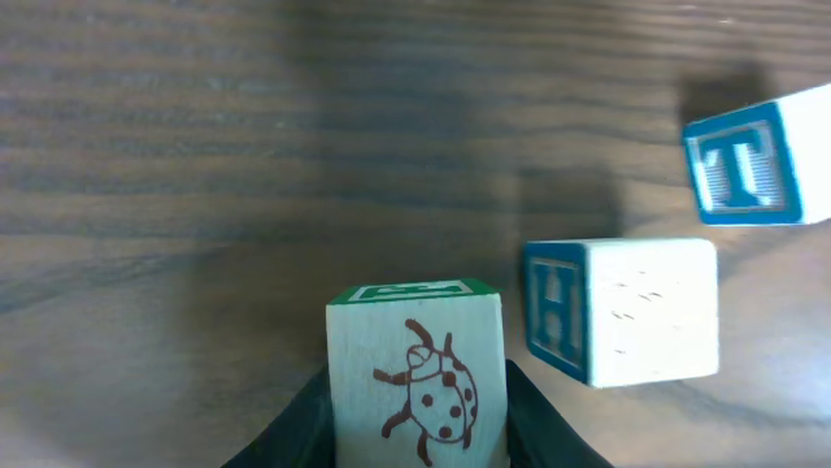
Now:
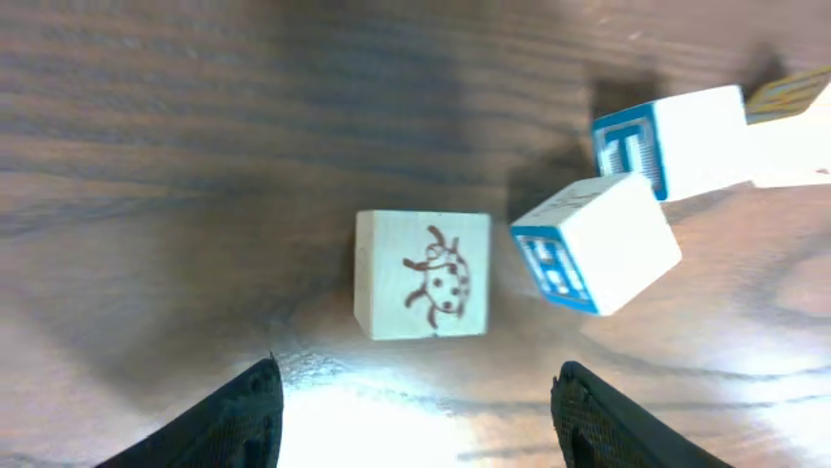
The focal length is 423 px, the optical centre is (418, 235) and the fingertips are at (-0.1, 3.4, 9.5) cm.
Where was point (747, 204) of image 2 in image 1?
out of view
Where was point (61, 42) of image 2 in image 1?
[70, 85]
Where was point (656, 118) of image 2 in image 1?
[782, 118]
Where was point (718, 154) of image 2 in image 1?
out of view
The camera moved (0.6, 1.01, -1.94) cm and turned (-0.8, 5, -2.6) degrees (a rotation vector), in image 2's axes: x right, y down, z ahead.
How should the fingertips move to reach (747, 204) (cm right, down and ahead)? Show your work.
Match in image 1: out of view, so can't triangulate
Estimated depth ≈ 17.1 cm
Right of the camera ≈ 13.5 cm
Down from the camera ≈ -1.2 cm
From the fingertips = (right, down, depth) − fingertips = (13.5, -1.2, 17.1) − (-0.1, 3.4, 9.5) = (13.6, -4.6, 7.6) cm
Would the fingertips close on that exact spot? no
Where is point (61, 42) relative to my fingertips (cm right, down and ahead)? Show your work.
Match in image 1: (70, 85)
Lens distortion: small
Without the rotation = (70, 85) rotated by (0.8, -5, 2.6) degrees = (9, 48)
Parallax in x = 9 − 61 = -52 px
Pixels from centre = 9 − 418 = -409 px
Depth = (focal length × move right − pixels from centre × move ahead) ÷ parallax = (423 × 0.6 − (-409) × (-1.94)) ÷ (-52) = (253.8 − 793.46) ÷ (-52) = -539.66 ÷ (-52) = 10.4 cm
Right of the camera = (x − centre x) × depth ÷ focal length = (61 − 418) × 10.4 ÷ 423 = -8.8 cm
Down from the camera = (y − centre y) × depth ÷ focal length = (42 − 235) × 10.4 ÷ 423 = -4.7 cm
From the fingertips = (right, down, depth) − fingertips = (-8.8, -4.7, 10.4) − (-0.1, 3.4, 9.5) = (-8.7, -8.1, 0.9) cm
Would the fingertips close on that exact spot? no
